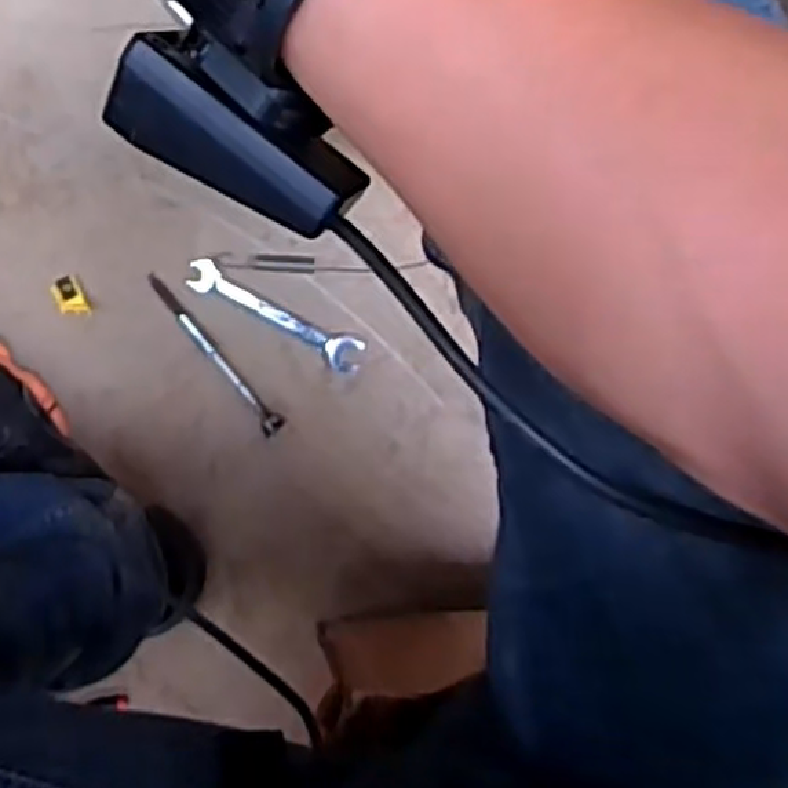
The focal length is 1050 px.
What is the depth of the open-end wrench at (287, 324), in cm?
74.0
